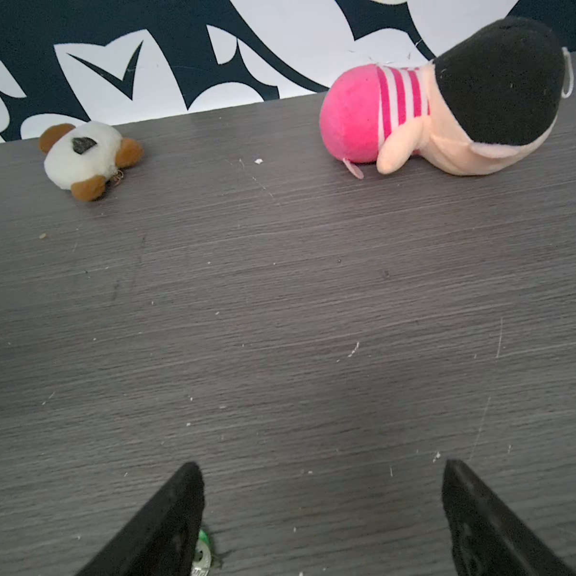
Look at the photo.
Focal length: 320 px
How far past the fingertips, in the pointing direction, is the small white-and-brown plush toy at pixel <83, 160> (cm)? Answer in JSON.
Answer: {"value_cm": 26.2}
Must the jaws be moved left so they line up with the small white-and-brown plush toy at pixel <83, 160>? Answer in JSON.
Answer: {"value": true}
